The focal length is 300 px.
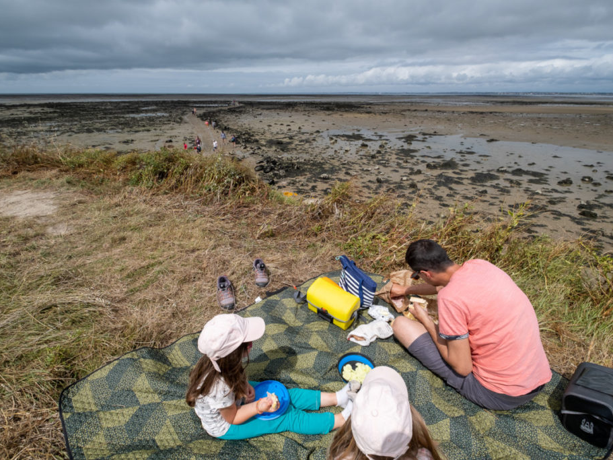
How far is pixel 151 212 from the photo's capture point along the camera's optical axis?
252 inches

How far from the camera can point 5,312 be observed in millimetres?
3396

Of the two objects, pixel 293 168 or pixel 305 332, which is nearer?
pixel 305 332

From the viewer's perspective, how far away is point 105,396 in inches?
104

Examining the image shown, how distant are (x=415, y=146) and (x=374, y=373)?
18.0 m

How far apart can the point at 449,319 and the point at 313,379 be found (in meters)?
1.42

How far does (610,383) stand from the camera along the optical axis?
2483 millimetres

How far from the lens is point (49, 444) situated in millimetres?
2307

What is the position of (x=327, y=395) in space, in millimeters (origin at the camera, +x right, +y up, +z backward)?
(186, -1493, -2729)

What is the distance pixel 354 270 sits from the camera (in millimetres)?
3988

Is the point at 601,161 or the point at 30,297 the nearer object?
the point at 30,297

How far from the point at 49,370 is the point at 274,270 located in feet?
9.45

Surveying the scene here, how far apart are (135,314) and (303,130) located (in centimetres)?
2236

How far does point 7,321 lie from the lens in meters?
3.24

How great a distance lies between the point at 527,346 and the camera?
247cm

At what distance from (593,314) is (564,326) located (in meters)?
0.55

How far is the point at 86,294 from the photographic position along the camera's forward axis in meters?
3.77

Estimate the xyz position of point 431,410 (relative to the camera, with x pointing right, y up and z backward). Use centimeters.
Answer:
(113, -164, -276)

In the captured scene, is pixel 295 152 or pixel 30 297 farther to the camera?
pixel 295 152

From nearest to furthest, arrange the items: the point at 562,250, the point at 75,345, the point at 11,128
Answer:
the point at 75,345, the point at 562,250, the point at 11,128

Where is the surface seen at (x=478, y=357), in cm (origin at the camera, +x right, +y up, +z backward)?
(150, -111, -267)

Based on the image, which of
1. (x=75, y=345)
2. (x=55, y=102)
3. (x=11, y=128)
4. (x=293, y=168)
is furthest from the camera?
(x=55, y=102)

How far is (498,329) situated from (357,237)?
3450mm
